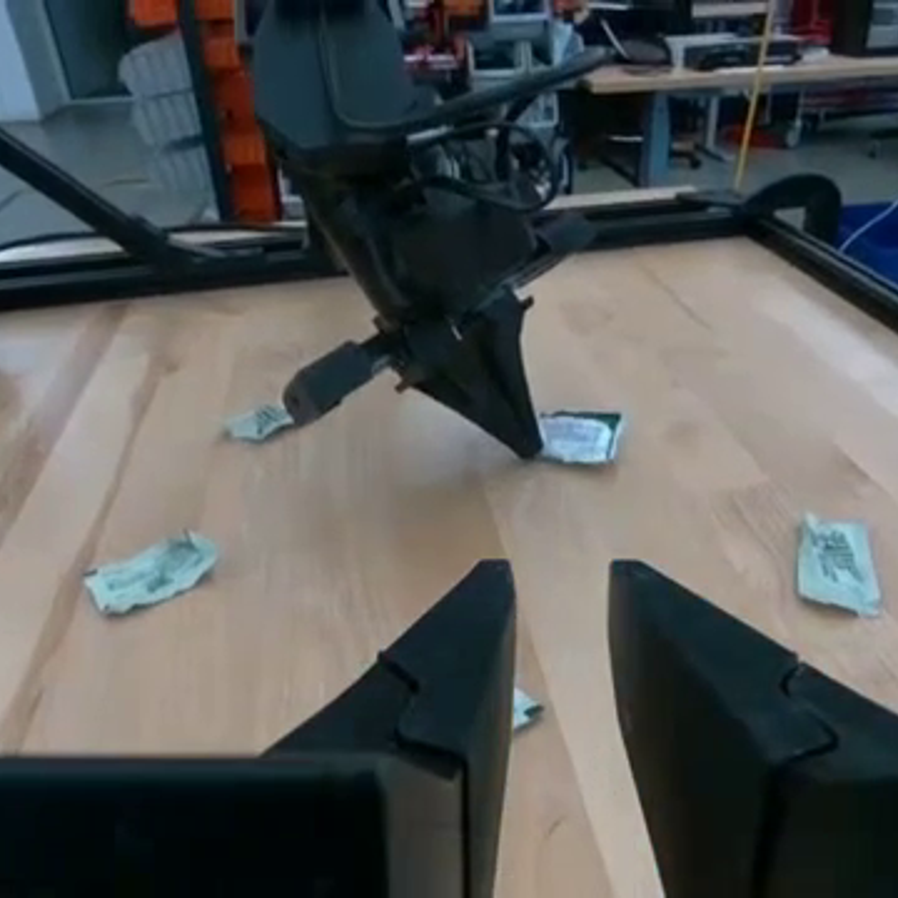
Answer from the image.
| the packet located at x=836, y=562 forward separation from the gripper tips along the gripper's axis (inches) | 8.2 |
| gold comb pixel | Not in frame. |
